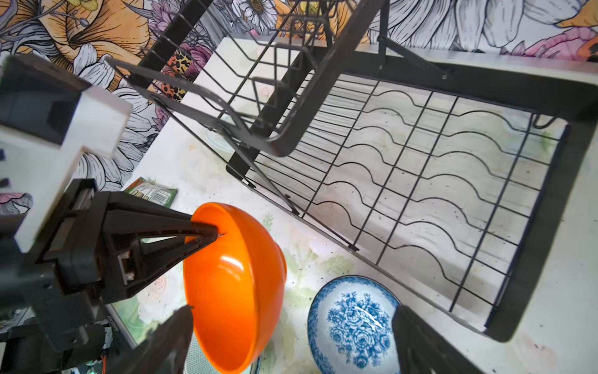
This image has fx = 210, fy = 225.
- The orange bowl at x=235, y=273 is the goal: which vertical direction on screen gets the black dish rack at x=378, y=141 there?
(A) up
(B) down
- (B)
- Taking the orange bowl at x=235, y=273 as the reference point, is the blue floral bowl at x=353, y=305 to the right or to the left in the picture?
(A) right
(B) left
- (A)
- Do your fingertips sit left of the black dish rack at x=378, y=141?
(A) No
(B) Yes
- (B)
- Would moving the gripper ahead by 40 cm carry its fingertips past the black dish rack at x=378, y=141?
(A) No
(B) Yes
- (B)
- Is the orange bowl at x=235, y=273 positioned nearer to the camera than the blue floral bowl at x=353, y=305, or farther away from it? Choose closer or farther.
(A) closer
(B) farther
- (A)
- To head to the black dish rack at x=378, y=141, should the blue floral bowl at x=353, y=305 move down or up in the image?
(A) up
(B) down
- (A)
